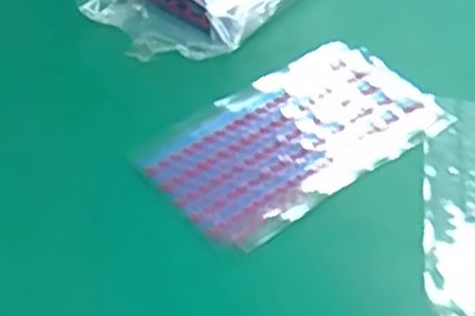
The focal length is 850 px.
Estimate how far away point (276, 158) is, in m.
0.386
